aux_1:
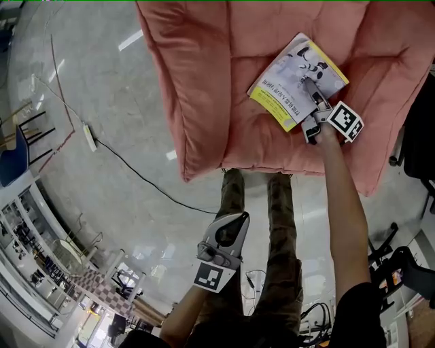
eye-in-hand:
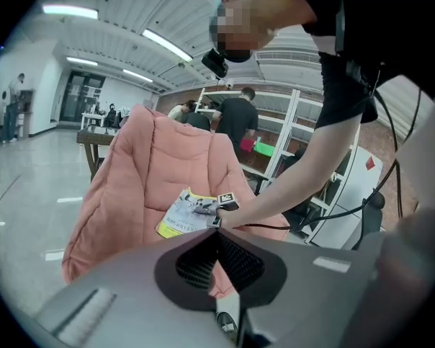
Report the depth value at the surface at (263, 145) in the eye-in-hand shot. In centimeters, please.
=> 156 cm
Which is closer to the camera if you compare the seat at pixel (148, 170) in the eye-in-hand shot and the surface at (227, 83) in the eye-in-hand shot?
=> the seat at pixel (148, 170) in the eye-in-hand shot
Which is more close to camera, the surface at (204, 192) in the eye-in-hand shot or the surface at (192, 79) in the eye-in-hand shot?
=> the surface at (204, 192) in the eye-in-hand shot
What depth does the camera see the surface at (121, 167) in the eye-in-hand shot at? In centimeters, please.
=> 30 cm
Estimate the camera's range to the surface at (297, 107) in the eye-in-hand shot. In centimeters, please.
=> 141 cm
